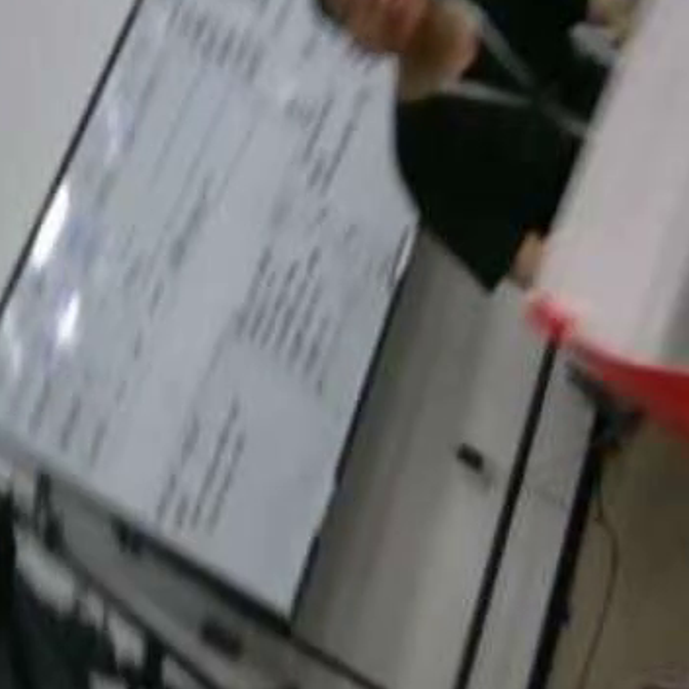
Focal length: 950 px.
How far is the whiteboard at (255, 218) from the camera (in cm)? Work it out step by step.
Actual size ≈ 87.1 cm
Edge pixels: (75, 137), (399, 283)
Size in pixels = √((399 − 75)² + (283 − 137)²) = 355 px
Distance from the camera = focal length × actual size / size in pixels = 950 × 87.1 / 355 = 233.1 cm
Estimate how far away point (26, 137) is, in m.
2.465
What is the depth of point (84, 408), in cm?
226.4
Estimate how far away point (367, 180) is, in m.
2.531
